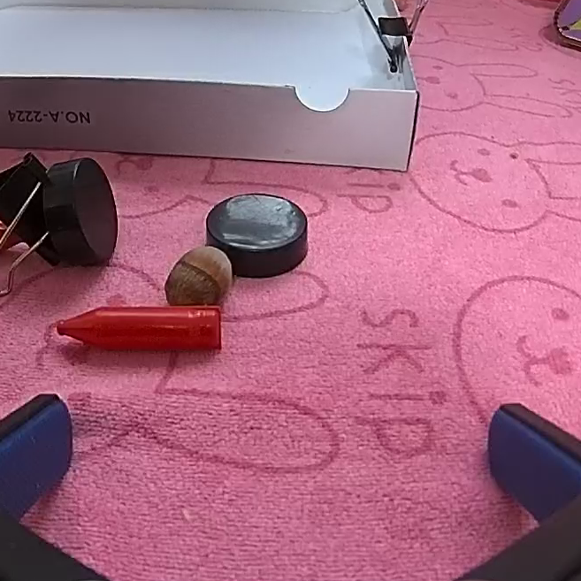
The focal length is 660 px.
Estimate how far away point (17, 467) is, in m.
0.107
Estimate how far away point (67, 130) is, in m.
0.263
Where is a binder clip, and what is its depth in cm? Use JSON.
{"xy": [389, 31], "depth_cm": 31.4}
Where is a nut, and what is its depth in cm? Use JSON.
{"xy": [199, 274], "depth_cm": 18.9}
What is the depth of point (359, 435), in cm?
16.1
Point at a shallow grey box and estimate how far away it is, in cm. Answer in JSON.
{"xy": [109, 122], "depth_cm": 25.9}
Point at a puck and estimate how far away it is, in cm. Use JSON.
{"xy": [256, 233], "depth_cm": 21.1}
